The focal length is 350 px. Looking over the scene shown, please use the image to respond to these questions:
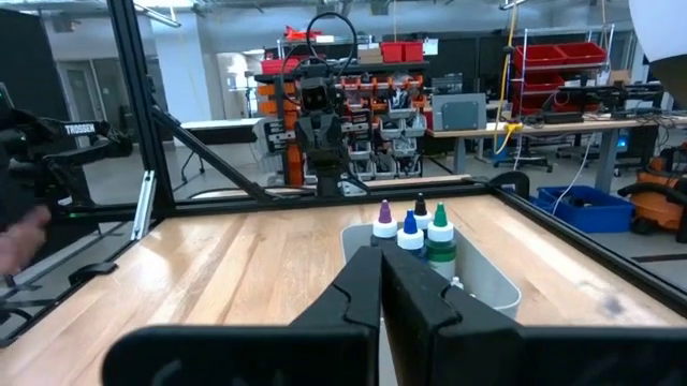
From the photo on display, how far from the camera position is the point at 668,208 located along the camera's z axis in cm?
223.2

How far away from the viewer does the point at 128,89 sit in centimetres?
67.4

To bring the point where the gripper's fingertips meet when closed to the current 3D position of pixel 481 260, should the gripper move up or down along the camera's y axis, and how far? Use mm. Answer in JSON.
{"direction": "down", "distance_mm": 48}

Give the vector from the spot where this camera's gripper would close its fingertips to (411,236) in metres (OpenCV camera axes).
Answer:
(0.058, 0.025, 0.250)

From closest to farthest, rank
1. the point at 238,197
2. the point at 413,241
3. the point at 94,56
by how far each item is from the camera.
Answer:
1. the point at 413,241
2. the point at 238,197
3. the point at 94,56

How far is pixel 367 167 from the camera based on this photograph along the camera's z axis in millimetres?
2405

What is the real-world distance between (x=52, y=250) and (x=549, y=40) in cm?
572.9

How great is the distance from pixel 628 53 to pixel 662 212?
3.272 metres

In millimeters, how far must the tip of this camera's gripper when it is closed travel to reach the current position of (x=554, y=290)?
405

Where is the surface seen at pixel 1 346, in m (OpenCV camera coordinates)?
(-0.372, 0.165, 0.374)

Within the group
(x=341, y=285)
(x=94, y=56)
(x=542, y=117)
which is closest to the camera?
(x=341, y=285)

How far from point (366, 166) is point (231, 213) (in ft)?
5.629

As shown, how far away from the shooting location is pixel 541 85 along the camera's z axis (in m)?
3.578

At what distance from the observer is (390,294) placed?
88 mm

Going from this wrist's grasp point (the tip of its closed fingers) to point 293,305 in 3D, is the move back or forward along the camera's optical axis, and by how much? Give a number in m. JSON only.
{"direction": "forward", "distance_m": 0.311}

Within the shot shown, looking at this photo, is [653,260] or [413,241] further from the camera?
[653,260]

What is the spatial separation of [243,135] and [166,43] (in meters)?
2.122

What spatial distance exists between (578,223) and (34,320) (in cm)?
275.4

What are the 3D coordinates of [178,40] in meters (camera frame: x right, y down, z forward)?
(-2.192, -2.039, 4.527)

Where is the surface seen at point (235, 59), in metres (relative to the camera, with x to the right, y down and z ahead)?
(-1.464, -1.811, 4.612)

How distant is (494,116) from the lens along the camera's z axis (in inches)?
102.46

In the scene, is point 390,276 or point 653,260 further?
point 653,260

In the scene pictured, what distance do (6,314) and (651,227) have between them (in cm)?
315.9

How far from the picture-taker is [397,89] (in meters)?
2.216

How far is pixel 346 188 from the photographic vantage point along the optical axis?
802mm

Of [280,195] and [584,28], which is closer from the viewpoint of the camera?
[280,195]

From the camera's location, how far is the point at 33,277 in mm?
2297
